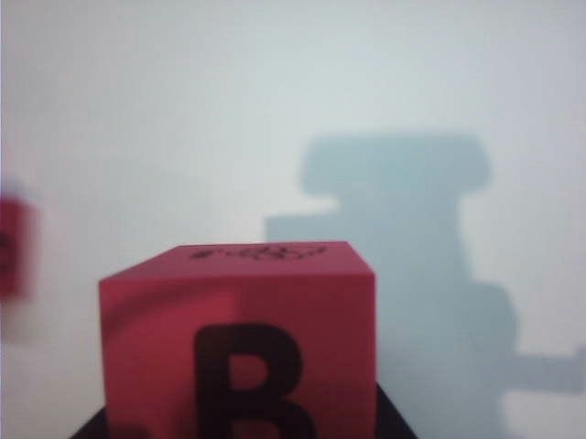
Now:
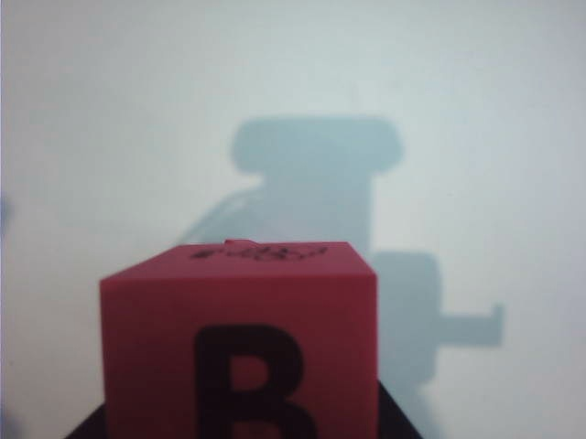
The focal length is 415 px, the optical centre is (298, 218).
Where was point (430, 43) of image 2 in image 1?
out of view
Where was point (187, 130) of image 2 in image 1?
out of view
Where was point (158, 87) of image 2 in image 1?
out of view
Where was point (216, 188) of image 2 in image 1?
out of view
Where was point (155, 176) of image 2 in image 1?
out of view
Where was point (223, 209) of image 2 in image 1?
out of view
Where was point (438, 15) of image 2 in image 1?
out of view
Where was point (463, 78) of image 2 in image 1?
out of view
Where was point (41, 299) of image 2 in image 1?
out of view
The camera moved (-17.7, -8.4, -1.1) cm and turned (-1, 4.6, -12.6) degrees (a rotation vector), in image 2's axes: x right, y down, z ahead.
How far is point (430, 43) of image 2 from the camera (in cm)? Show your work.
Same point in image 1: out of view, so can't triangulate
Estimated depth ~ 21.9 cm
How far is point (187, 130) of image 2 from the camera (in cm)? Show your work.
Same point in image 1: out of view, so can't triangulate
Estimated depth ~ 22.4 cm
